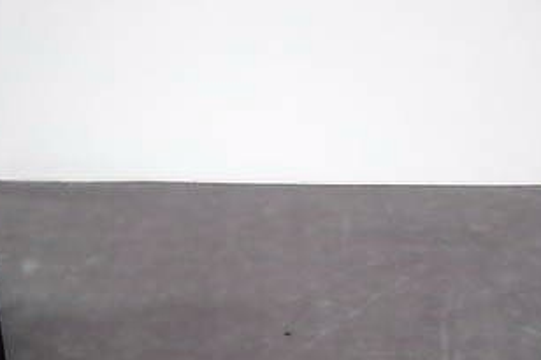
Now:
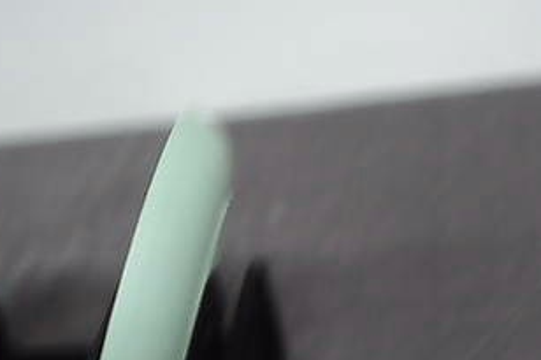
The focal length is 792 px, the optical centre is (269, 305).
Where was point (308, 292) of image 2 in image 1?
[50, 340]
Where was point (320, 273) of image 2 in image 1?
[68, 322]
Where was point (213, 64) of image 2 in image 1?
out of view
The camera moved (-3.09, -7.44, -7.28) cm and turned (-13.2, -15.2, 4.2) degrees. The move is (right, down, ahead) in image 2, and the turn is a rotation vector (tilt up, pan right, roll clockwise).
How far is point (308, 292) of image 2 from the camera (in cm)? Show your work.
Match in image 1: (50, 340)
Lens distortion: small
Without the rotation = (50, 340) rotated by (13.2, 15.2, -4.2) degrees = (261, 165)
Shift in y = 165 - 292 = -127 px
Pixels from centre = 165 - 305 = -140 px
Depth = (focal length · move down - pixels from centre · move ahead) / shift = (792 · (-7.44) - (-140) · (-7.28)) / (-127) = (-5892.48 - 1019.2) / (-127) = -6911.68 / (-127) = 54.4 cm
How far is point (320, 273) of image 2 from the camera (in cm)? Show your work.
Match in image 1: (68, 322)
Lens distortion: small
Without the rotation = (68, 322) rotated by (13.2, 15.2, -4.2) degrees = (276, 146)
Shift in y = 146 - 273 = -127 px
Pixels from centre = 146 - 305 = -159 px
Depth = (focal length · move down - pixels from centre · move ahead) / shift = (792 · (-7.44) - (-159) · (-7.28)) / (-127) = (-5892.48 - 1157.52) / (-127) = -7050 / (-127) = 55.5 cm
